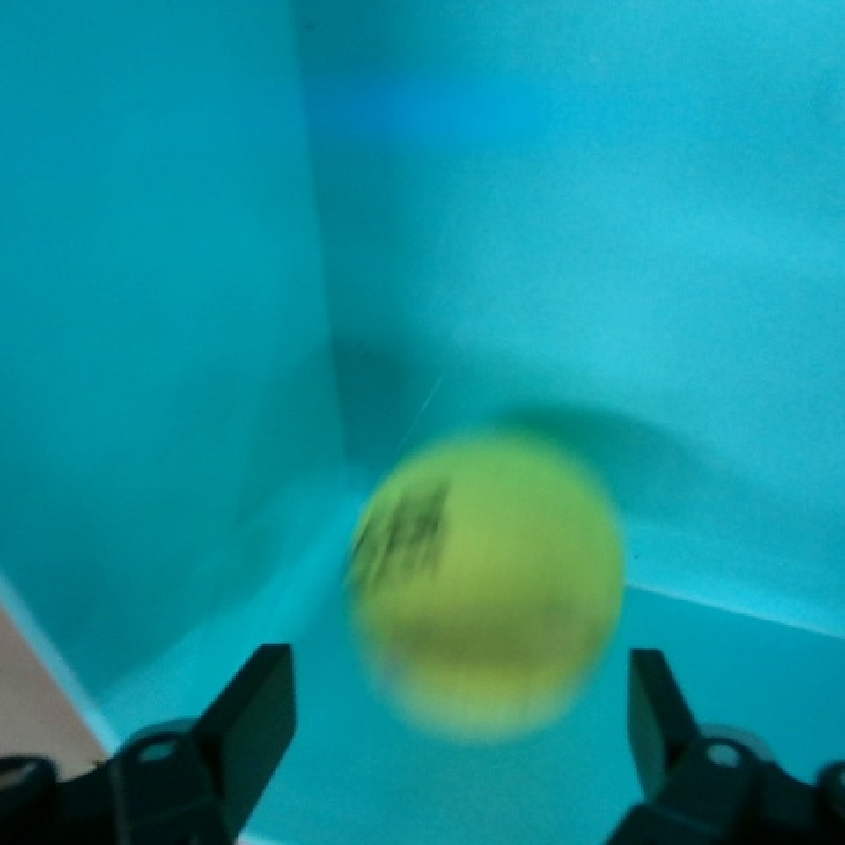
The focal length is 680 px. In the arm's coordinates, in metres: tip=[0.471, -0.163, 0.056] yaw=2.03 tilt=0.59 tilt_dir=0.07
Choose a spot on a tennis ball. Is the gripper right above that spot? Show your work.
Tennis ball: pixel (492, 581)
Going straight down, the gripper lands at: (469, 663)
Offset right in the picture ≈ 0.002 m
Offset up in the picture ≈ 0.016 m
Picture right, in the arm's axes = (cos(yaw), sin(yaw)) = (cos(2.03), sin(2.03)) = (-0.443, 0.896)
Picture up, in the arm's axes = (-sin(yaw), cos(yaw)) = (-0.896, -0.443)
Move = offset right · picture right + offset up · picture up = 0.002 · (-0.443, 0.896) + 0.016 · (-0.896, -0.443) = (-0.015, -0.005) m
Target = tip + move = (0.471, -0.163) + (-0.015, -0.005) = (0.456, -0.168) m
Length of the move = √((-0.015)² + (-0.005)²) = 0.016 m
Lined up (within 0.02 m)? 0.016 < 0.02, so yes
